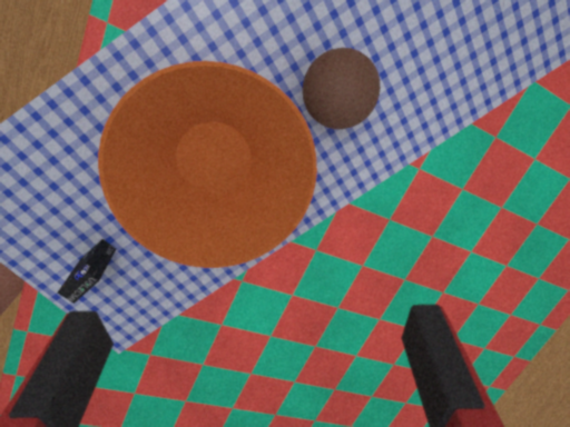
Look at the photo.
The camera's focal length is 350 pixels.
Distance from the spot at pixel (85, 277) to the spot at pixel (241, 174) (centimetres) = 14.1
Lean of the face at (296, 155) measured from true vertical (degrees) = 40
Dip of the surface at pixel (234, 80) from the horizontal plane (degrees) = 50
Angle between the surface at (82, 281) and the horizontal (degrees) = 0
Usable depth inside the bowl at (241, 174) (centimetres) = 4.8
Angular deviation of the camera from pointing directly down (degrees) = 26
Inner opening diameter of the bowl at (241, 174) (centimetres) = 14.2
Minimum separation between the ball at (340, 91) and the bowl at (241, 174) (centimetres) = 1.4
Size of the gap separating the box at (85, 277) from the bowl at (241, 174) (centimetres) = 4.4
